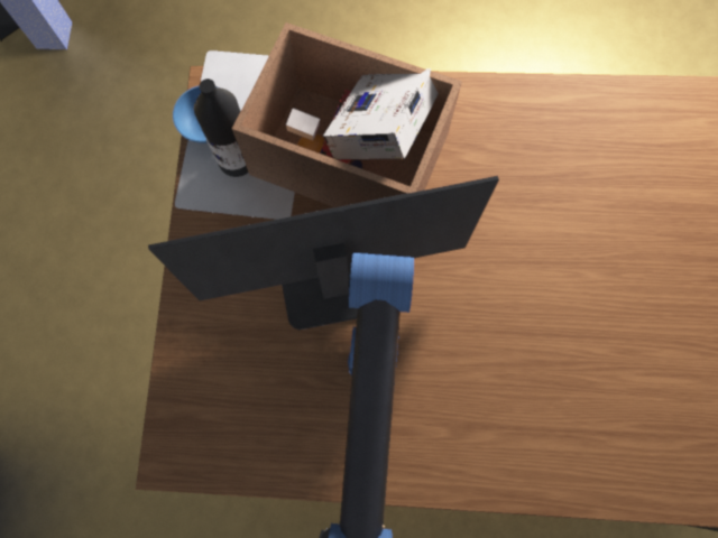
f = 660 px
lens-to-bottle at (x=219, y=126) distance = 1.27m
the box at (x=381, y=117) distance to camera = 1.26m
the monitor at (x=328, y=242) range from camera = 1.14m
the bottle at (x=219, y=126) ↔ the box at (x=381, y=117) distance = 0.31m
estimated depth of the spot at (x=330, y=193) = 1.40m
